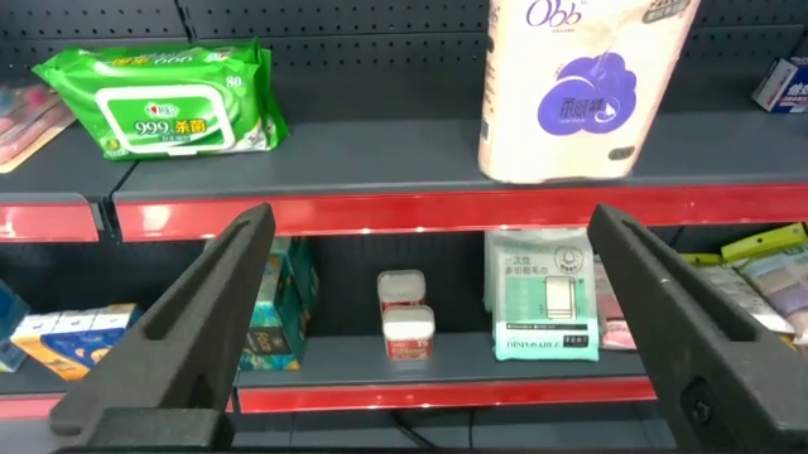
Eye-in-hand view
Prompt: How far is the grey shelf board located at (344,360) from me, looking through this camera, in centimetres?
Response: 70.0 centimetres.

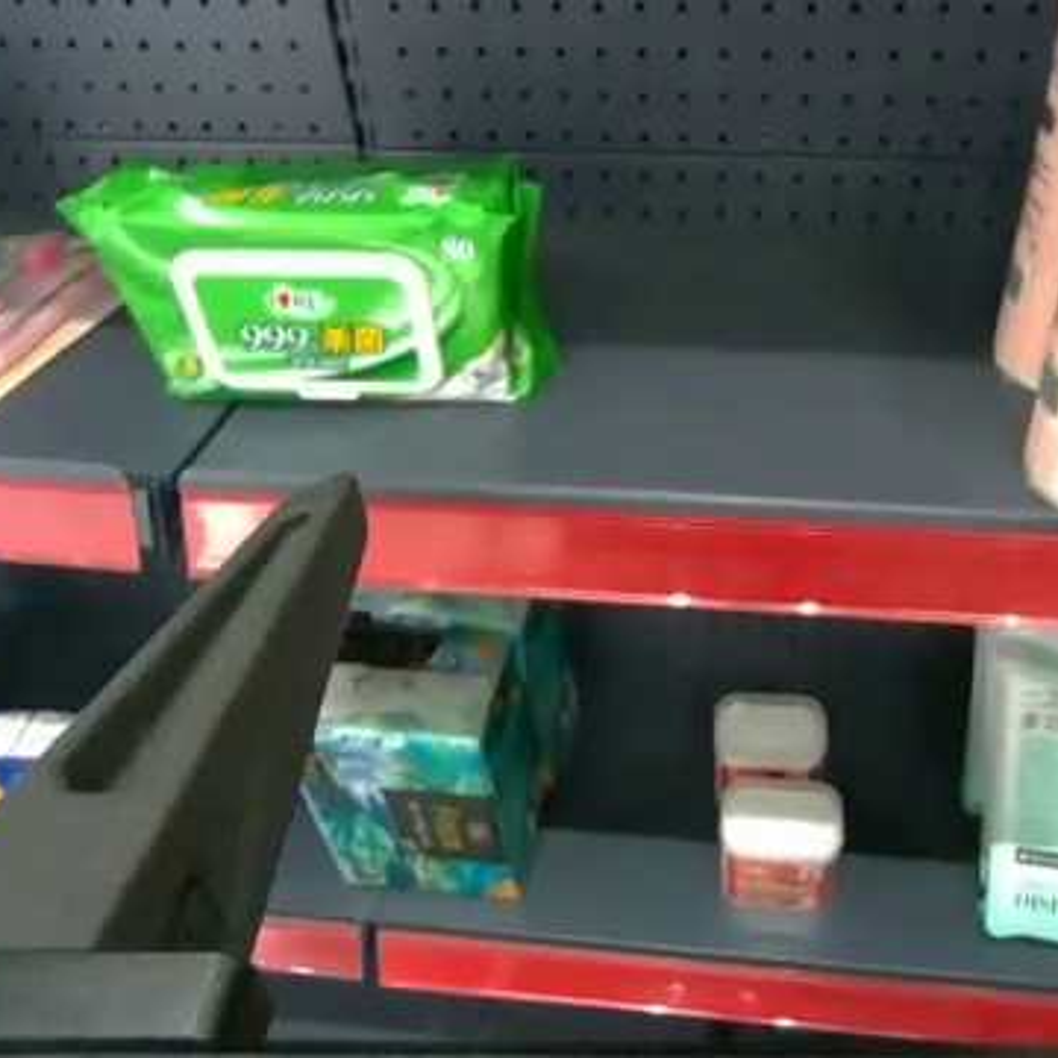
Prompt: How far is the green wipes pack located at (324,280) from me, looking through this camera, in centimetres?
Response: 42.6 centimetres.

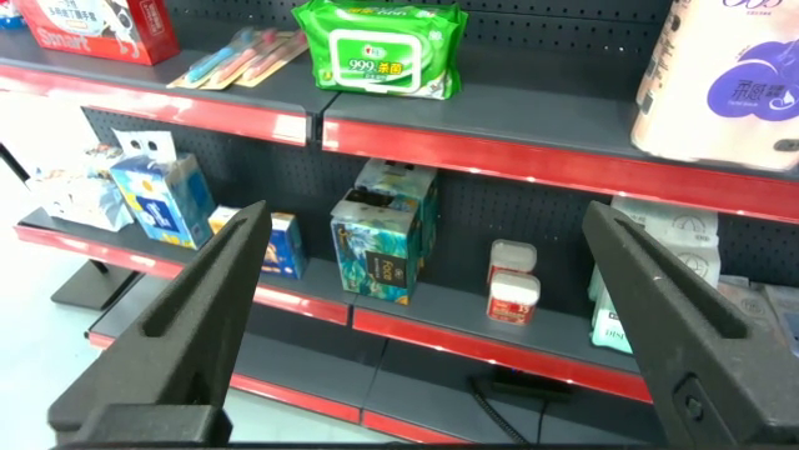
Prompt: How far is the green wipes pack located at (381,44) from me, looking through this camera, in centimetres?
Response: 49.3 centimetres.

